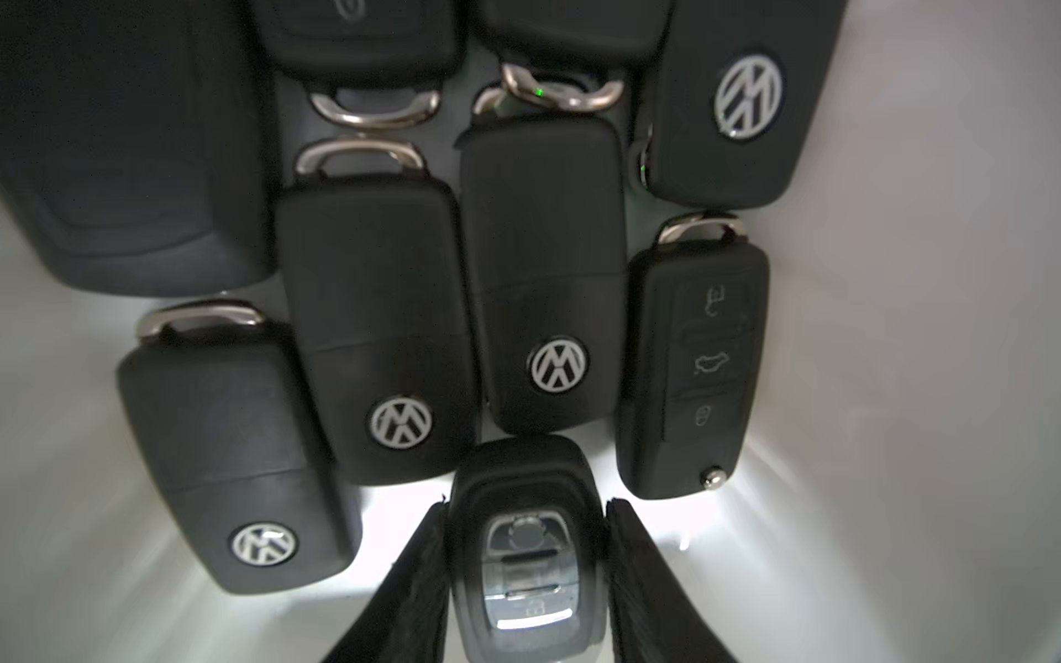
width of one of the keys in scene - 31 mm
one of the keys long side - 58 mm
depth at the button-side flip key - 83 mm
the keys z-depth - 68 mm
